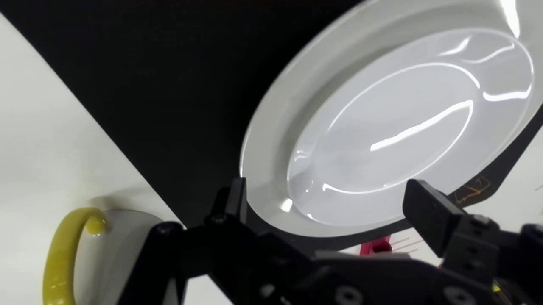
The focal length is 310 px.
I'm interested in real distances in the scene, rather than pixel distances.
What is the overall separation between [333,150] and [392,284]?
0.525 feet

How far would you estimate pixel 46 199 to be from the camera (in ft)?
0.711

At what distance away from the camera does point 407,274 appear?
9.2 cm

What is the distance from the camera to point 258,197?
244 mm

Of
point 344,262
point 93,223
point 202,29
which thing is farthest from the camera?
point 93,223

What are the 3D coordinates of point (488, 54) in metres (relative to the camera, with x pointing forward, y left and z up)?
(0.198, -0.137, 0.063)

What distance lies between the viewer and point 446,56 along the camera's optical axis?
0.646 ft

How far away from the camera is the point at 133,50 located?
0.159 m

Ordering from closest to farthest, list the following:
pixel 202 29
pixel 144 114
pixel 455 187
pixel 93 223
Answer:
pixel 202 29, pixel 144 114, pixel 93 223, pixel 455 187

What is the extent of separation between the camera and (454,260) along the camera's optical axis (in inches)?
3.59

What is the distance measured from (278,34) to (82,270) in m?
0.191

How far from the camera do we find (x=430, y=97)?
0.750 ft

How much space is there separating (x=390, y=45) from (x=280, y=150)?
0.308ft

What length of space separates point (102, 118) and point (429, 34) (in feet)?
0.636

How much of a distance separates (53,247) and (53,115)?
75mm

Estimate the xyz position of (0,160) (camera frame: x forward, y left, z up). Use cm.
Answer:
(18.6, 16.2, -0.4)

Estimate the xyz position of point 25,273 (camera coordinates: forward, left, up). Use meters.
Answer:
(0.269, 0.214, -0.104)

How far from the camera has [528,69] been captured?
0.692 feet

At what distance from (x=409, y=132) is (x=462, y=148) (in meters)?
0.061

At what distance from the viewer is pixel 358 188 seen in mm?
290

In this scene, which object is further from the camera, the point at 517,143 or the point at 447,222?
the point at 517,143

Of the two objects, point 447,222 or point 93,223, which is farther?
point 93,223
